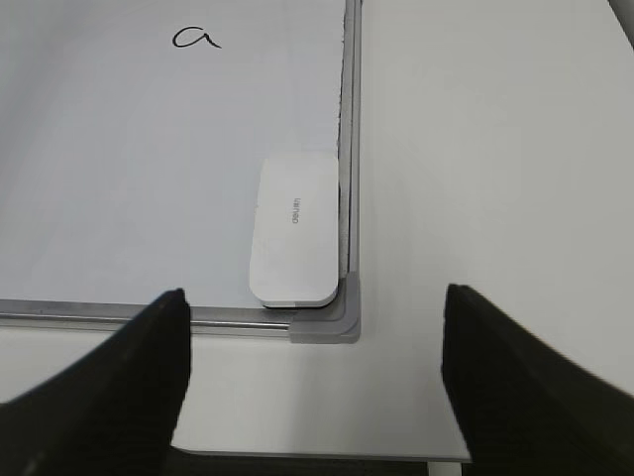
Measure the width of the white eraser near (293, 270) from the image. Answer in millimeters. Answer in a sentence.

Measured across, the white eraser near (293, 270) comes to 61 mm.

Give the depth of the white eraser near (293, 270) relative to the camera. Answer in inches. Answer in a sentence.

The z-distance from the camera to the white eraser near (293, 270) is 13.0 in.

